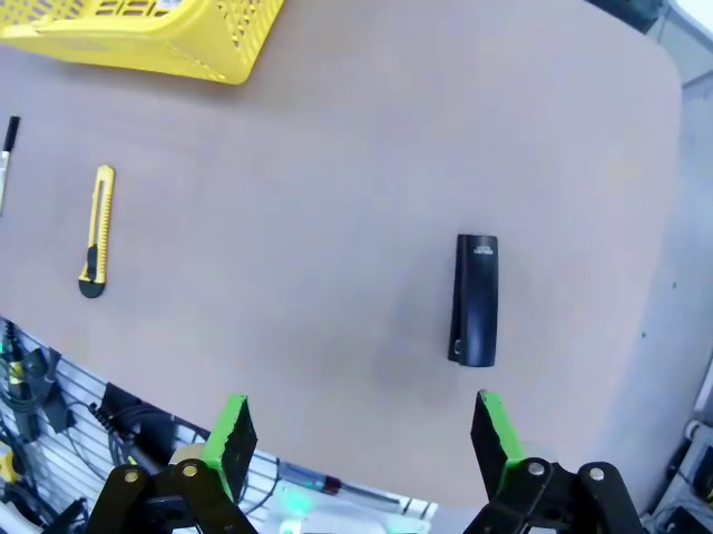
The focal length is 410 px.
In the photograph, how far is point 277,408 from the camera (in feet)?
1.197

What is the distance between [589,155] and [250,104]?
12.36 inches

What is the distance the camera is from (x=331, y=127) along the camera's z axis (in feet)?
1.093

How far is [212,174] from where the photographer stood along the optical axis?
35.1 cm

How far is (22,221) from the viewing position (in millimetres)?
388

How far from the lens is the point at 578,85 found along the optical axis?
1.012 feet

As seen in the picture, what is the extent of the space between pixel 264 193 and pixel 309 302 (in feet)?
0.339

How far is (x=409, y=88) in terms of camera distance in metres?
0.324

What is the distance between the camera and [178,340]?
0.372 m

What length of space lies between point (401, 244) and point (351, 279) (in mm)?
52

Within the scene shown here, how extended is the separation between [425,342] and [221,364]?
0.622 feet

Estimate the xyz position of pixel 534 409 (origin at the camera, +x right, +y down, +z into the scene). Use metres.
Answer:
(0.175, 0.121, 0.337)

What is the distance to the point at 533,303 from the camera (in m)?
0.329

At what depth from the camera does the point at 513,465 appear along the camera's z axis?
0.298 feet

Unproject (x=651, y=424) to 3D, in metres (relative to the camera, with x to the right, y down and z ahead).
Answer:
(0.340, 0.161, 0.340)

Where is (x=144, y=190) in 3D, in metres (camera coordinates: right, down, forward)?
(-0.199, -0.088, 0.362)

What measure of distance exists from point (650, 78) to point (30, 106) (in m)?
0.723

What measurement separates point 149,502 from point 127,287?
1.134 ft
